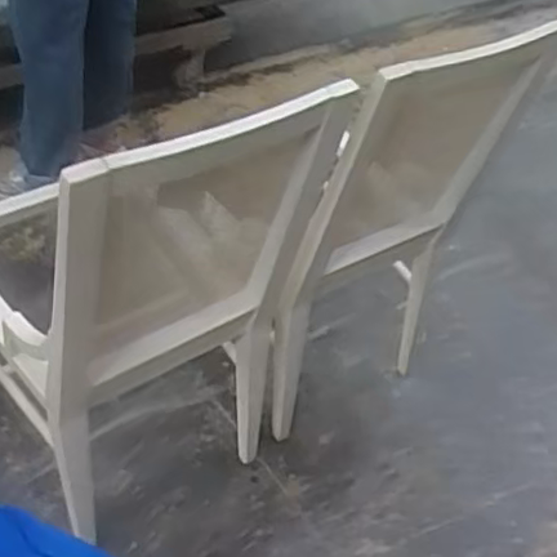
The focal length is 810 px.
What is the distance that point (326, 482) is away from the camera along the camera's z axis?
1697 mm

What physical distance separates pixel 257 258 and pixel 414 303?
503mm

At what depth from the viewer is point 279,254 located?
1.418m

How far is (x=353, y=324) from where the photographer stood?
199.4cm

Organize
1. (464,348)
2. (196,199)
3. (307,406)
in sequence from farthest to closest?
(464,348), (307,406), (196,199)

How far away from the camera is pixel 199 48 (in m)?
2.396

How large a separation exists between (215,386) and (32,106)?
806mm

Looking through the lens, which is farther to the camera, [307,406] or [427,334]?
[427,334]

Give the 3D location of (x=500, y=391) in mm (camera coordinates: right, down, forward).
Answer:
(524, 266, 1937)

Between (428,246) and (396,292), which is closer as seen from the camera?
(428,246)

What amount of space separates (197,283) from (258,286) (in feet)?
0.592

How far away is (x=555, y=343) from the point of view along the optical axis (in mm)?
2049

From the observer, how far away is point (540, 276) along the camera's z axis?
2256mm

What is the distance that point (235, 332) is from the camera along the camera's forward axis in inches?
53.55

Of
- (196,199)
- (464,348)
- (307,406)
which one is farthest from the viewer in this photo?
(464,348)

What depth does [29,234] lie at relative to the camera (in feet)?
6.630

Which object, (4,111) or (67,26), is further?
(4,111)

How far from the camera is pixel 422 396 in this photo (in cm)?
188.4

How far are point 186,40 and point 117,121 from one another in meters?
0.384

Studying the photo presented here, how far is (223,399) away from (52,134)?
0.778m

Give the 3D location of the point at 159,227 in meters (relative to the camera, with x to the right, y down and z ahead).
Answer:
(-0.239, -0.102, 1.607)

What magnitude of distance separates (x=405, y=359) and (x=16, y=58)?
114.8 cm

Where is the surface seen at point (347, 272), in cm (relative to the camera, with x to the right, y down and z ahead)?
(12.9, -1.1, 152.2)
